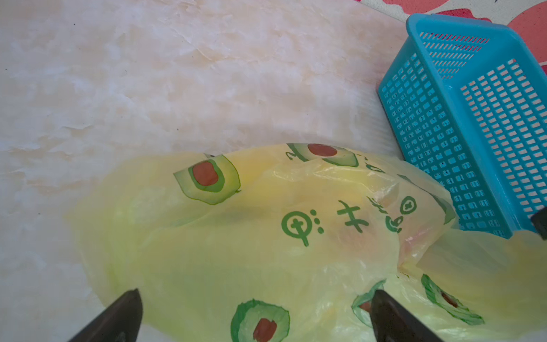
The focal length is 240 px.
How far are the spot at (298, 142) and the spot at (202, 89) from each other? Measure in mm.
Roughly 143 millimetres
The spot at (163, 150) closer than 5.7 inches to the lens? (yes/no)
No
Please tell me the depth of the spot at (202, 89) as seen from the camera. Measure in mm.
Roughly 300 millimetres
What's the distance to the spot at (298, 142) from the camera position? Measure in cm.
Roughly 32.3 centimetres
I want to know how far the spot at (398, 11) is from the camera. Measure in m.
Roughly 0.543 metres
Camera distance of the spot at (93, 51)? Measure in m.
Roughly 0.264 metres
